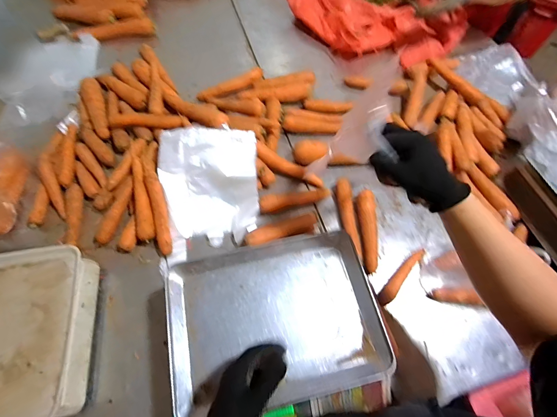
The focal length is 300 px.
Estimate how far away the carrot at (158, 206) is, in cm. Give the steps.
Endpoints: (148, 157), (168, 255)
True span ≈ 22.0 cm
Apparent span = √((168 − 148)² + (255 − 157)²) = 100 px
Depth = focal length × true span ÷ apparent span = 300 × 22.0 ÷ 100 = 66.0 cm
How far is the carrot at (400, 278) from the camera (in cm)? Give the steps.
Endpoints: (423, 248), (381, 306)
True span ≈ 14.7 cm
Apparent span = √((423 − 381)² + (306 − 248)²) = 72 px
Depth = focal length × true span ÷ apparent span = 300 × 14.7 ÷ 72 = 61.2 cm
